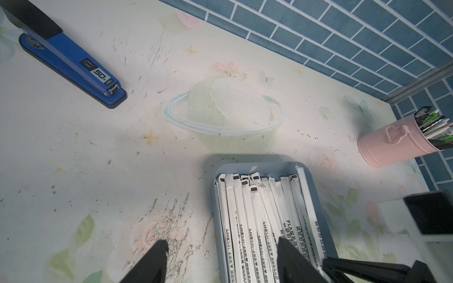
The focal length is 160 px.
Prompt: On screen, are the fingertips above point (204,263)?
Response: Yes.

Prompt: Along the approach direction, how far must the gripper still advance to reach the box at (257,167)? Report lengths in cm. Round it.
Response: Close to 17 centimeters.

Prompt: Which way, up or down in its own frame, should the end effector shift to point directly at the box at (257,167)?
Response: Move down.

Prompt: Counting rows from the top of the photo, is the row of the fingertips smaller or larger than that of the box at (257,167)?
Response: The row number is larger for the fingertips.

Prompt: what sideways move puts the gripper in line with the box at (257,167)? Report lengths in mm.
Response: From here, 61 millimeters right.

